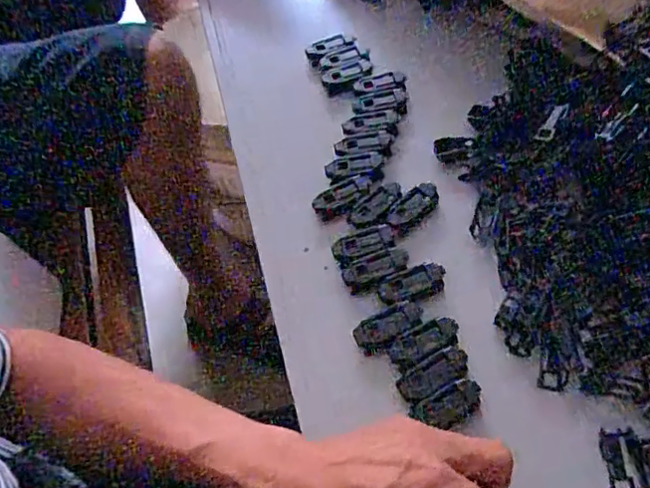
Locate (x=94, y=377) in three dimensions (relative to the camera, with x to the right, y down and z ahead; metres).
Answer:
(-0.139, 0.081, 0.351)

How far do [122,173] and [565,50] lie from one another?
0.642m

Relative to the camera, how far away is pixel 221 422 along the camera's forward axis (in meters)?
0.334

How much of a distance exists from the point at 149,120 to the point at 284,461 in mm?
638

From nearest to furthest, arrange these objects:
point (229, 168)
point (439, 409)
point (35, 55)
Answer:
point (439, 409), point (35, 55), point (229, 168)

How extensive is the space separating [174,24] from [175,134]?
24.1cm

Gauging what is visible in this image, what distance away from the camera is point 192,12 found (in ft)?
3.156

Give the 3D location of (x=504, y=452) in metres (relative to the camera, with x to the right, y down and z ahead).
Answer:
(0.100, 0.117, 0.308)

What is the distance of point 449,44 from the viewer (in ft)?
1.730

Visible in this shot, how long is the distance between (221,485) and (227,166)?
2.158 feet

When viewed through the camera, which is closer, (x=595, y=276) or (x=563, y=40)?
(x=595, y=276)

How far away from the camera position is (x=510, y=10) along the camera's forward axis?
1.665 feet

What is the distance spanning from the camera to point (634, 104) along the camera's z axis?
0.416m

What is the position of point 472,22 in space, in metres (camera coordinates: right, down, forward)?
(0.140, -0.211, 0.524)

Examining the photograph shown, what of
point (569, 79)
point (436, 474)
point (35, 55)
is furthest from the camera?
point (35, 55)

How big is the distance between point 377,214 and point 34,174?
1.905 ft

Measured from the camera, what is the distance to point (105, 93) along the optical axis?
2.513 ft

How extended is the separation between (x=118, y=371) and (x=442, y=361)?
0.207 m

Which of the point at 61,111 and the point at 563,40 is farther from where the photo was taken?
the point at 61,111

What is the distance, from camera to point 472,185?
0.451 metres

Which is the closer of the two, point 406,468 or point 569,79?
point 406,468

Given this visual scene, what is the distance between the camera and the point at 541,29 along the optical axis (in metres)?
0.489

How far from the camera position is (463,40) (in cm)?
52.5
